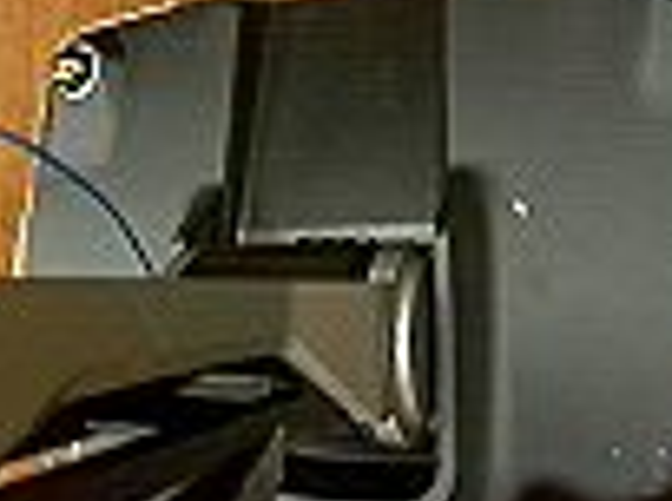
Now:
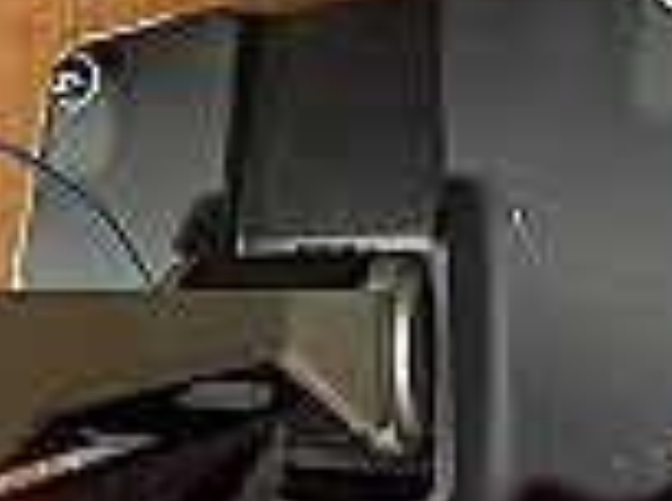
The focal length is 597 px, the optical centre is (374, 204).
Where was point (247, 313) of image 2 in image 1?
on the gripper
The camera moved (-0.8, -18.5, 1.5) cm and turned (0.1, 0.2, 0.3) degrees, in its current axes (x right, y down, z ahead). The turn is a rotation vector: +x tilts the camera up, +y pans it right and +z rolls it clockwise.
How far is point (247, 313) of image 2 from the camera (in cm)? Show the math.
In image 1: it moves with the camera, so can't triangulate
Estimated depth ≈ 25.1 cm
